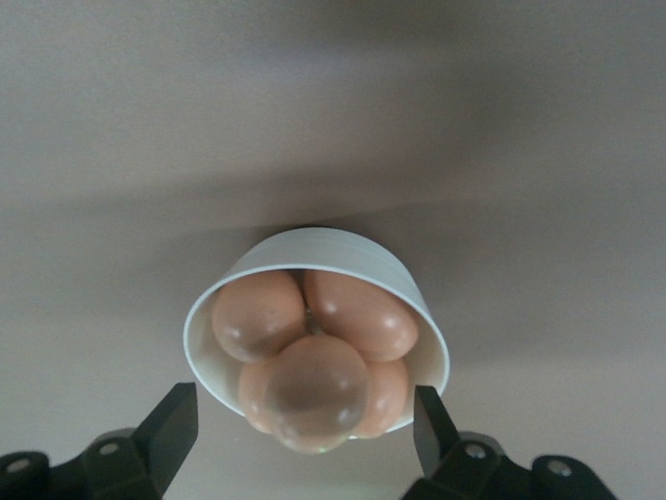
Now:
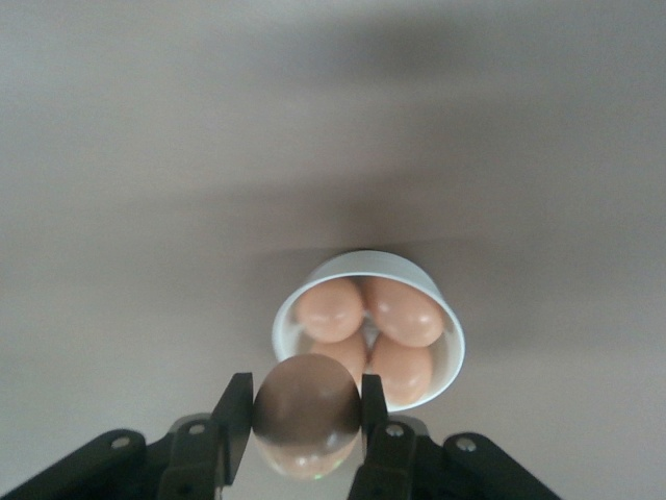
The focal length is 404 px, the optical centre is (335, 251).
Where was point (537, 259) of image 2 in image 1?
[548, 230]
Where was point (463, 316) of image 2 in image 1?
[449, 308]
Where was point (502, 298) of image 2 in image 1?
[499, 283]
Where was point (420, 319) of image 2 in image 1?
[386, 323]
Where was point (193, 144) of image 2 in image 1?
[39, 82]
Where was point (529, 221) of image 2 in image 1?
[537, 176]
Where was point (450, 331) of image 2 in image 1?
[427, 338]
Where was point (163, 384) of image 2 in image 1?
[88, 400]
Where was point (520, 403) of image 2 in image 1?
[523, 406]
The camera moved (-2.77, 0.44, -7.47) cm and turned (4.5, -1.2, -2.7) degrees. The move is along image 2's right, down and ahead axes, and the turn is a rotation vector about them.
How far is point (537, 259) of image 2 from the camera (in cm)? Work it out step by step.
Match in image 1: (548, 230)
Lens distortion: small
Without the rotation = (548, 230) rotated by (-4.5, 1.2, 2.7) degrees = (559, 272)
Shift in x = 559 − 537 = 22 px
Pixels from centre = 559 − 335 = 224 px
Depth = (focal length × move right − pixels from centre × move ahead) ÷ shift = (404 × (-2.77) − 224 × (-7.47)) ÷ 22 = (-1119.08 − (-1673.28)) ÷ 22 = 554.2 ÷ 22 = 25.2 cm
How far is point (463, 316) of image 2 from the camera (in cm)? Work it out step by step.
Match in image 1: (449, 308)
Lens distortion: small
Without the rotation = (449, 308) rotated by (-4.5, 1.2, 2.7) degrees = (456, 347)
Shift in y = 347 − 316 = 31 px
Pixels from centre = 347 − 251 = 96 px
Depth = (focal length × move down − pixels from centre × move ahead) ÷ shift = (404 × 0.44 − 96 × (-7.47)) ÷ 31 = (177.76 − (-717.12)) ÷ 31 = 894.88 ÷ 31 = 28.9 cm
